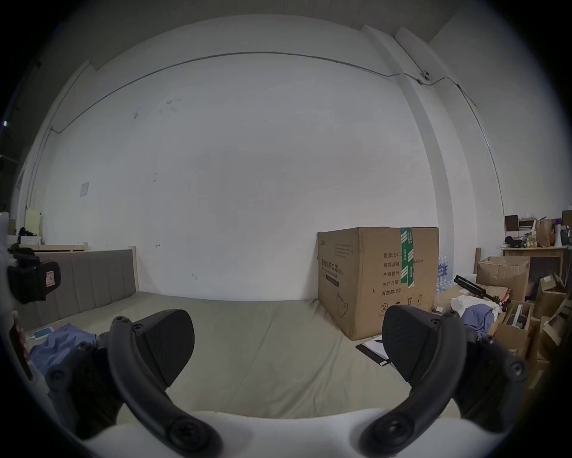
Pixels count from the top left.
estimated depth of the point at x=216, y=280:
114.2 centimeters
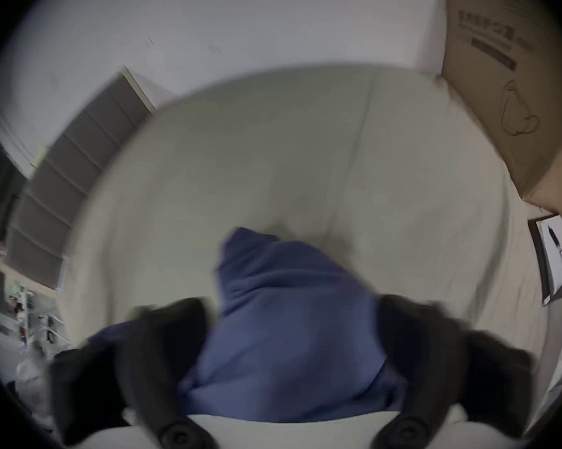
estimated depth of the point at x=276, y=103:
37.7 centimeters
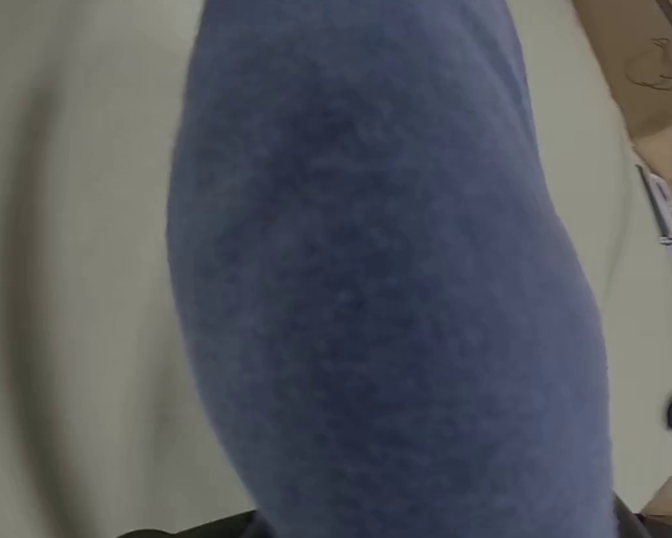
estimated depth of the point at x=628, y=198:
42.7 centimeters
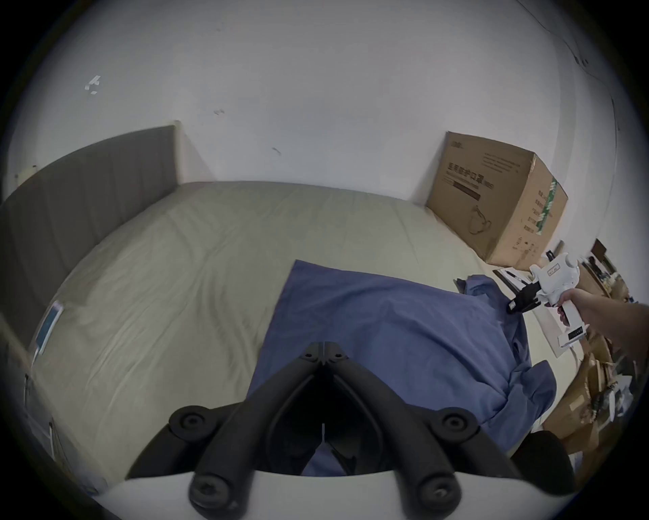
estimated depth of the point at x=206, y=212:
56.7 centimeters
